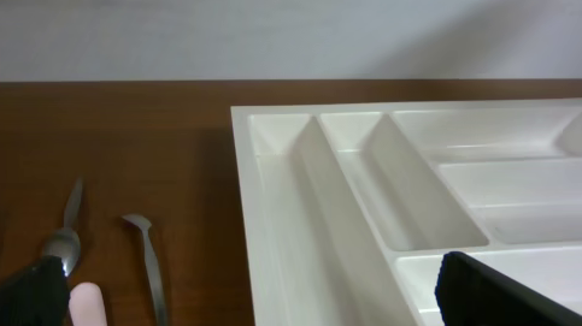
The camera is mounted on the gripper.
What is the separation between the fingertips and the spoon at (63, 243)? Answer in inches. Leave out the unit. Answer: 10.4
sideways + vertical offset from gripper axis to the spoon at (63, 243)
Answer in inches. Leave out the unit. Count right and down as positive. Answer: -6.0, 5.5
